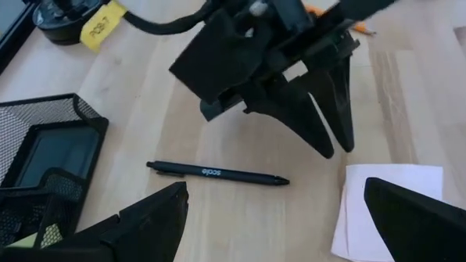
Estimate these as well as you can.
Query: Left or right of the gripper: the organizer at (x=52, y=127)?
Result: Left.
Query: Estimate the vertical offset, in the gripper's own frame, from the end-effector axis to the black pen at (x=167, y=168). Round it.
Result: Down by 2 inches.
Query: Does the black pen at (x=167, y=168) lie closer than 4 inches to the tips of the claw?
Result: Nope.
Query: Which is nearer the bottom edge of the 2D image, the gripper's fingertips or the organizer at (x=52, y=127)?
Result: The gripper's fingertips.
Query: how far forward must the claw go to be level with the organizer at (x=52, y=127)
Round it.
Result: 8 inches.
